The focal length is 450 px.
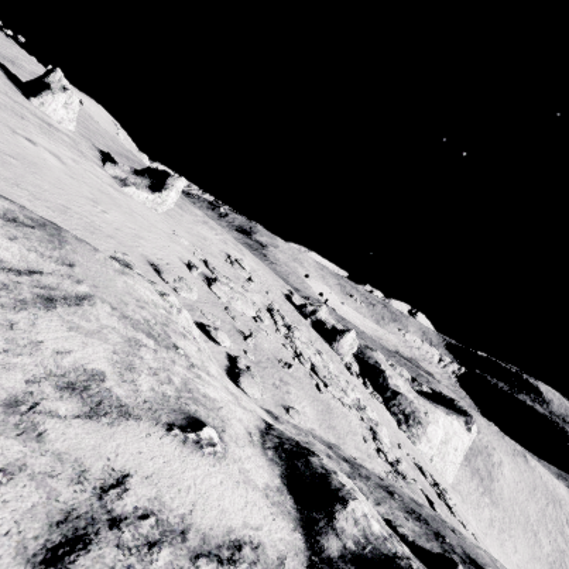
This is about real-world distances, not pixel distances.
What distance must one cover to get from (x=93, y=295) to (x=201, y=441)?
3.72m

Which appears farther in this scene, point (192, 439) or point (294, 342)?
point (294, 342)

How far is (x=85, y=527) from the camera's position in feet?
15.0

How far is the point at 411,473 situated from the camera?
27098mm

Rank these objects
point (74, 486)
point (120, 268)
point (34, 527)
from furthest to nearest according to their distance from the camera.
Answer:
point (120, 268) → point (74, 486) → point (34, 527)

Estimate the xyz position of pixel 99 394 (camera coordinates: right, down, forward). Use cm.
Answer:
(-248, 147, 645)

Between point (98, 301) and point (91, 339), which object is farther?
point (98, 301)

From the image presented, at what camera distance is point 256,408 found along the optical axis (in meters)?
11.7

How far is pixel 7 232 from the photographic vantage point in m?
8.85

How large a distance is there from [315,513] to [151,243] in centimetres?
1442

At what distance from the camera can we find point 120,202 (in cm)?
2048

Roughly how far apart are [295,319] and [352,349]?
7.67m

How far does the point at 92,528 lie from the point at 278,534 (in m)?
2.56

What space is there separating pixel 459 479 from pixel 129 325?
6218cm

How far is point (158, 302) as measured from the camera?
11589 millimetres

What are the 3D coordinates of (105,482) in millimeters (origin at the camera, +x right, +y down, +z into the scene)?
(-1899, 2097, 5167)

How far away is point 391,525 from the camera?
953cm

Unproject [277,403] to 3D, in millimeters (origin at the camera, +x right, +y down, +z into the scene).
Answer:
(-178, 4087, 16220)

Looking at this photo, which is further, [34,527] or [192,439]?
[192,439]

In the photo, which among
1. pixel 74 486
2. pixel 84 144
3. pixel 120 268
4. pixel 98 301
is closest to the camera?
pixel 74 486

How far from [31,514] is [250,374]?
36.1 feet

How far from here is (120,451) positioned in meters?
5.71

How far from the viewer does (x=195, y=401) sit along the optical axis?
8.00 meters
